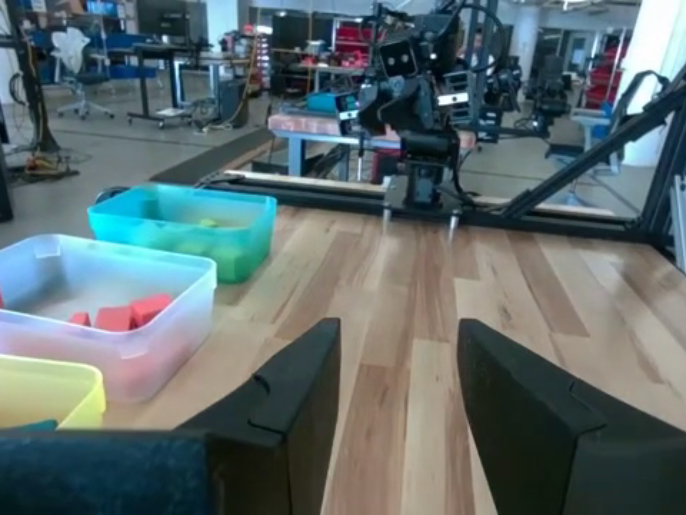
For this image, is the camera closer to point (309, 60) or not, when compared with point (560, 455)? (yes/no) Answer: no
Say the depth of point (146, 97). Give it in cm. Digits only. Answer: 429.9
Depth of point (572, 299) from the viewer? Give it in cm. Digits only. Answer: 51.2
Need the farther of point (555, 243) and point (320, 55) from the camera. Answer: point (320, 55)
please estimate depth for point (247, 409)
Give it in cm. Digits only. Answer: 6.4
